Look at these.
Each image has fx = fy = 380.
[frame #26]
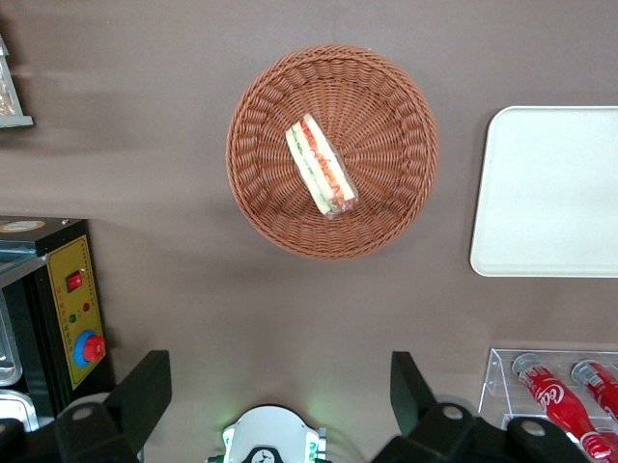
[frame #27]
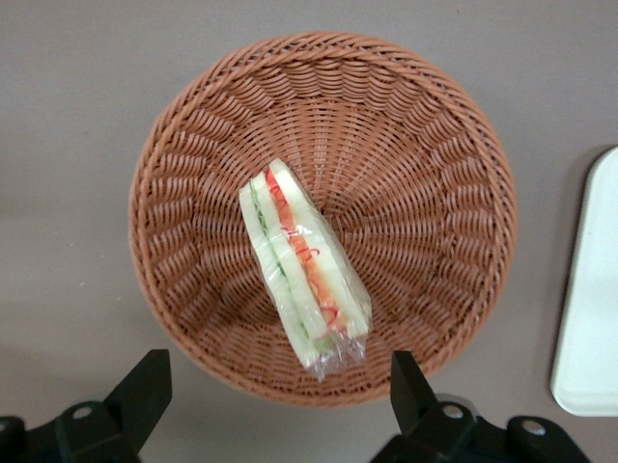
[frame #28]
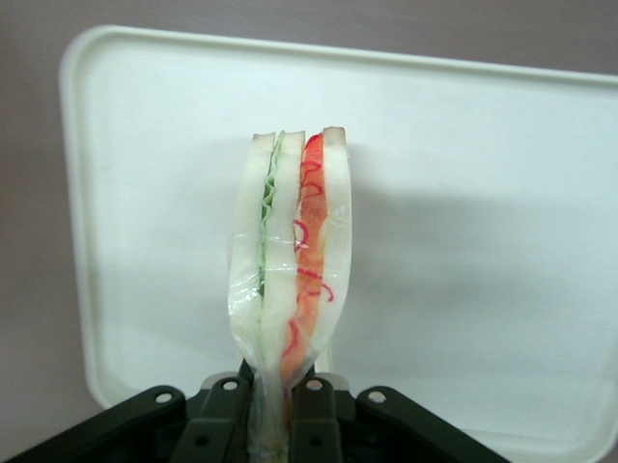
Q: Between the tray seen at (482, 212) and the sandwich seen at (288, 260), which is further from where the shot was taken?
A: The tray.
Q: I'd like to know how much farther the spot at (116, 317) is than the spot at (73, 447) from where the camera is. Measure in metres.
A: ~0.178 m.
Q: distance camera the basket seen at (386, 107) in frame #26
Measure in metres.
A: ~0.535 m.
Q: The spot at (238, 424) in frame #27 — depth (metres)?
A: ~0.391 m.
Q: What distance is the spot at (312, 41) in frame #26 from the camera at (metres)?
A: ~0.522 m.
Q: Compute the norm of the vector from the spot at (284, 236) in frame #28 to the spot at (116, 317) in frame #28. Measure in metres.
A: ~0.195 m.
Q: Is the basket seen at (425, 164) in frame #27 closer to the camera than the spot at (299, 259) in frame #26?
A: Yes.
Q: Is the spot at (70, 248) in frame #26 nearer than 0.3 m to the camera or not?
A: No.
